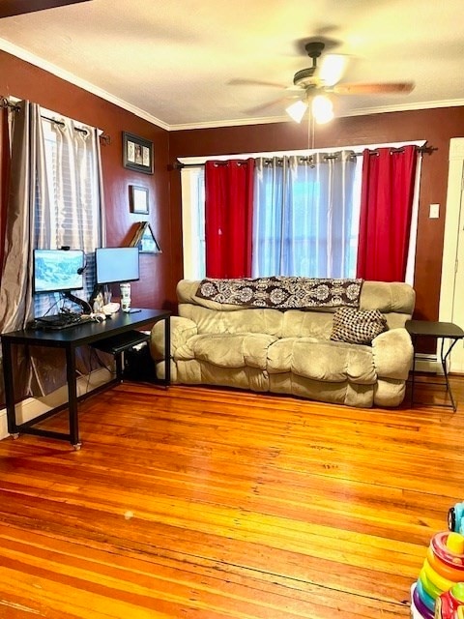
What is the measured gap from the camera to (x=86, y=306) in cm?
347

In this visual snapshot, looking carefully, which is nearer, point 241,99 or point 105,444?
point 105,444

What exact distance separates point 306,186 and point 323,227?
44cm

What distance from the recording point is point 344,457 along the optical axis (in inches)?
107

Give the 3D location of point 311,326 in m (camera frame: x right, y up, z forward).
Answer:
(0.73, -0.16, 4.13)

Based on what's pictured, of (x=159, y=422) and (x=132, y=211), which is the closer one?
(x=159, y=422)

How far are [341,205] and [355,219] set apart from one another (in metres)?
0.19

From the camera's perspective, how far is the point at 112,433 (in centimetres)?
304

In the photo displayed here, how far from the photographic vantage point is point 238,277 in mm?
4766

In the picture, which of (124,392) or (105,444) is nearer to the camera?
(105,444)

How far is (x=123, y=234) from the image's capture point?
4.20m

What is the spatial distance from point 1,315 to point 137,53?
1.94 m

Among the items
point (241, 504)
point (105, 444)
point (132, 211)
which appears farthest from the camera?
point (132, 211)

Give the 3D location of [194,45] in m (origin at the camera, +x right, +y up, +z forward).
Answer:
(-0.24, 1.67, 2.85)

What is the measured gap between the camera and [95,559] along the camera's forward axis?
1841 millimetres

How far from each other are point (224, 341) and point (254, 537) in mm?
2002

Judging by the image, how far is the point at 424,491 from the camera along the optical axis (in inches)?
91.6

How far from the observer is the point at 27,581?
171 centimetres

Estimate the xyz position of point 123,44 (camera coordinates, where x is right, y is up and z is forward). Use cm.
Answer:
(-69, 168, 284)

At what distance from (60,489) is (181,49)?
8.99 feet

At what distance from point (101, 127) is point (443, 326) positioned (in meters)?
3.30

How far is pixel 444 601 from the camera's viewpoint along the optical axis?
1.18m

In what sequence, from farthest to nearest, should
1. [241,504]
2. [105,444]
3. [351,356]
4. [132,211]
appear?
1. [132,211]
2. [351,356]
3. [105,444]
4. [241,504]
